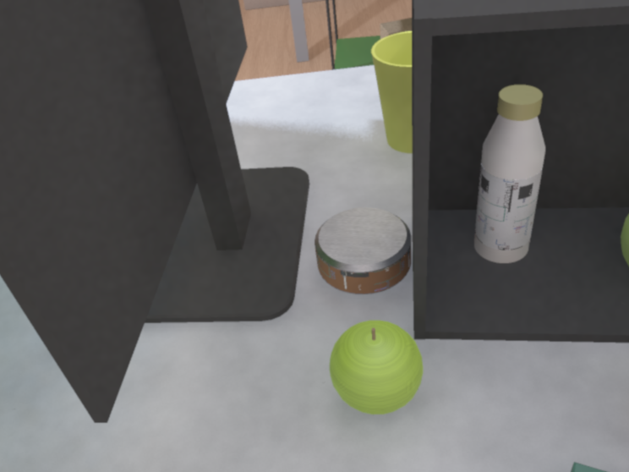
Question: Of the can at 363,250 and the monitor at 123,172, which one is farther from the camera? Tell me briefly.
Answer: The can is more distant.

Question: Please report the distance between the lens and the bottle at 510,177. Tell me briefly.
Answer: It's 45.4 cm away.

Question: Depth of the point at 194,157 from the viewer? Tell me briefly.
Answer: 49.6 cm from the camera.

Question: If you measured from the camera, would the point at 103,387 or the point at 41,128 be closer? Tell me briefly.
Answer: Should be the point at 41,128.

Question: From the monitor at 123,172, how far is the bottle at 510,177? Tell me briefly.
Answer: Around 28.2 cm, point to point.

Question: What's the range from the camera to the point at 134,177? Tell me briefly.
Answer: 38.9 cm or so.

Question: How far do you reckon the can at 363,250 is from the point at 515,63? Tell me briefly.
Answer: ~19.2 cm

